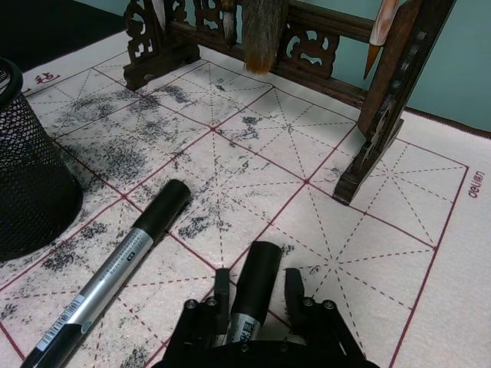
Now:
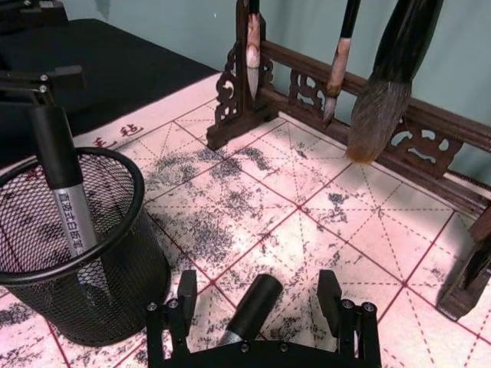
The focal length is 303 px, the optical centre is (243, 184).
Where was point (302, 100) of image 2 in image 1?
[208, 25]
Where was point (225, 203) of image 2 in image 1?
[141, 131]
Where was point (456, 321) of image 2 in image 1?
[348, 205]
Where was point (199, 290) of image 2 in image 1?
[110, 203]
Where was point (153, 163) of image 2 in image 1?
[69, 105]
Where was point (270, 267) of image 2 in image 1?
[182, 179]
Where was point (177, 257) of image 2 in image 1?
[90, 180]
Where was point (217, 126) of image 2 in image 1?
[133, 64]
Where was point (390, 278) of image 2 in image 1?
[294, 178]
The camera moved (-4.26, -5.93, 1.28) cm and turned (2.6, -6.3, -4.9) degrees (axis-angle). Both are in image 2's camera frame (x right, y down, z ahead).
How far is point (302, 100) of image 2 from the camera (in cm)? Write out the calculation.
Same point in image 1: (208, 25)
Lens distortion: small
Corrected for the turn = (208, 25) rotated by (-2.6, 6.3, 4.9) degrees = (255, 42)
Parallax in y = 42 - 100 = -58 px
Pixels from centre = 42 - 184 = -142 px
Depth = (focal length * move down - pixels from centre * move ahead) / parallax = (303 * (-5.93) - (-142) * 1.28) / (-58) = (-1796.79 - (-181.76)) / (-58) = -1615.03 / (-58) = 27.8 cm
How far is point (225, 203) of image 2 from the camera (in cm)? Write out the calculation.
Same point in image 1: (141, 131)
Lens distortion: small
Corrected for the turn = (141, 131) rotated by (-2.6, 6.3, 4.9) degrees = (182, 140)
Parallax in y = 140 - 203 = -63 px
Pixels from centre = 140 - 184 = -44 px
Depth = (focal length * move down - pixels from centre * move ahead) / parallax = (303 * (-5.93) - (-44) * 1.28) / (-63) = (-1796.79 - (-56.32)) / (-63) = -1740.47 / (-63) = 27.6 cm
